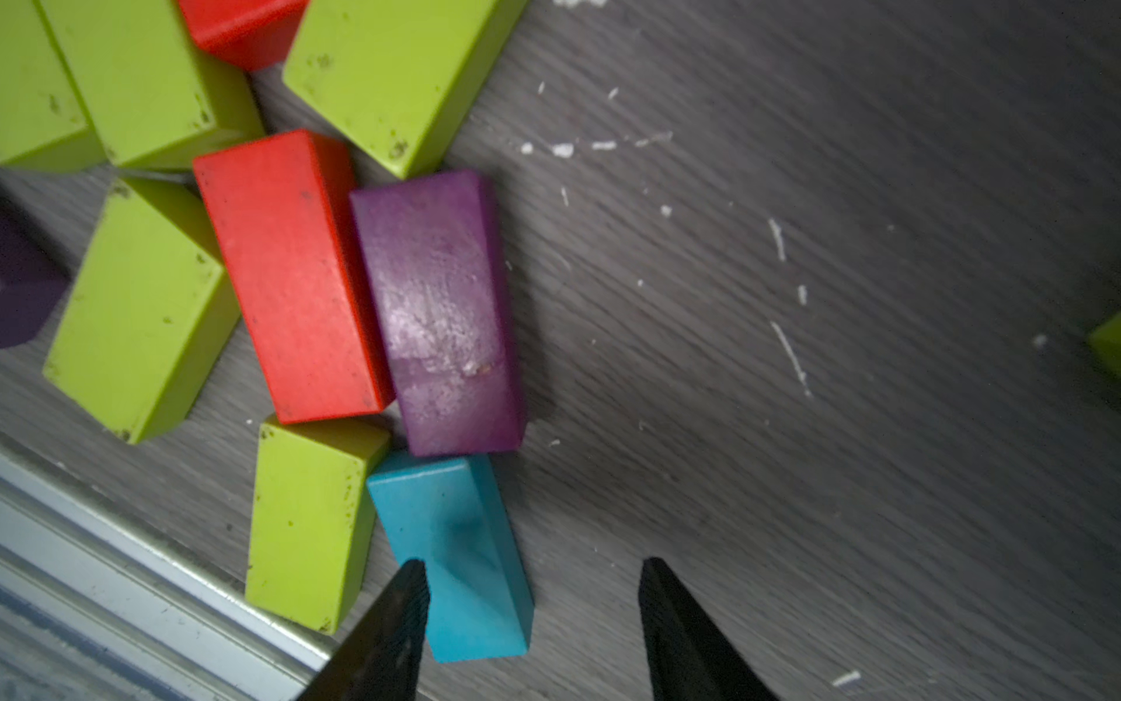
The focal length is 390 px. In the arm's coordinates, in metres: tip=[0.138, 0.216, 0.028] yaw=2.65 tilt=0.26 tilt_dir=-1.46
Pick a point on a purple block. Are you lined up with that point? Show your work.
Purple block: at (444, 315)
Spot straight below the gripper: (552, 521)
Gap right in the image: about -0.023 m
Gap up in the image: about 0.059 m
Image right, in the arm's axes = (cos(yaw), sin(yaw)) = (cos(2.65), sin(2.65)) = (-0.882, 0.472)
Image up, in the arm's axes = (-sin(yaw), cos(yaw)) = (-0.472, -0.882)
Move = gap right * image right + gap up * image up = -0.023 * (-0.882, 0.472) + 0.059 * (-0.472, -0.882) = (-0.008, -0.063) m
New position = tip + move = (0.138, 0.216) + (-0.008, -0.063) = (0.130, 0.153) m
Distance to move = sqrt((-0.008)^2 + (-0.063)^2) = 0.064 m
Lined up (within 0.02 m)? 0.064 >= 0.02, so no
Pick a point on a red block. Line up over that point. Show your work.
Red block: at (291, 273)
Spot straight below the gripper: (552, 521)
Gap right in the image: about -0.057 m
Gap up in the image: about 0.067 m
Image right, in the arm's axes = (cos(yaw), sin(yaw)) = (cos(2.65), sin(2.65)) = (-0.882, 0.472)
Image up, in the arm's axes = (-sin(yaw), cos(yaw)) = (-0.472, -0.882)
Move = gap right * image right + gap up * image up = -0.057 * (-0.882, 0.472) + 0.067 * (-0.472, -0.882) = (0.019, -0.086) m
New position = tip + move = (0.138, 0.216) + (0.019, -0.086) = (0.157, 0.130) m
Distance to move = sqrt(0.019^2 + (-0.086)^2) = 0.088 m
Already lined up (within 0.02 m)? 0.088 >= 0.02, so no
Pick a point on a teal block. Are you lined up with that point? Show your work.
Teal block: at (452, 546)
Spot straight below the gripper: (552, 521)
Gap right in the image: about -0.025 m
Gap up in the image: about 0.000 m
Image right, in the arm's axes = (cos(yaw), sin(yaw)) = (cos(2.65), sin(2.65)) = (-0.882, 0.472)
Image up, in the arm's axes = (-sin(yaw), cos(yaw)) = (-0.472, -0.882)
Move = gap right * image right + gap up * image up = -0.025 * (-0.882, 0.472) + 0.000 * (-0.472, -0.882) = (0.022, -0.012) m
New position = tip + move = (0.138, 0.216) + (0.022, -0.012) = (0.160, 0.204) m
Distance to move = sqrt(0.022^2 + (-0.012)^2) = 0.025 m
Lined up (within 0.02 m)? 0.025 >= 0.02, so no
